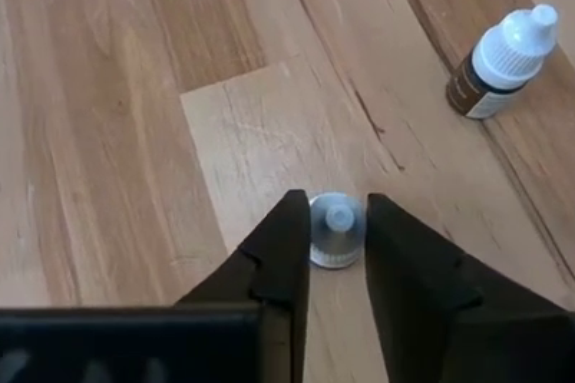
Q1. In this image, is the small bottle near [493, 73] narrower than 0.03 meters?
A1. yep

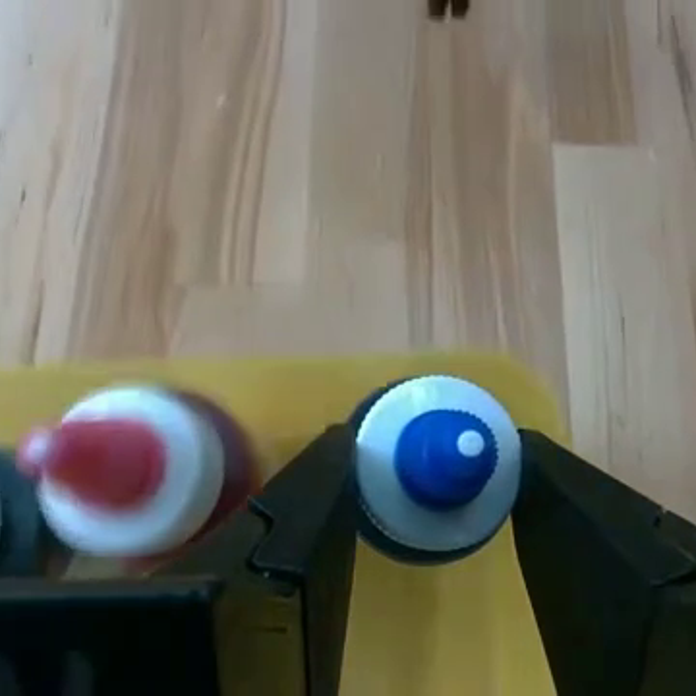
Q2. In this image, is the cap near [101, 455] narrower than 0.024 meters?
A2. yep

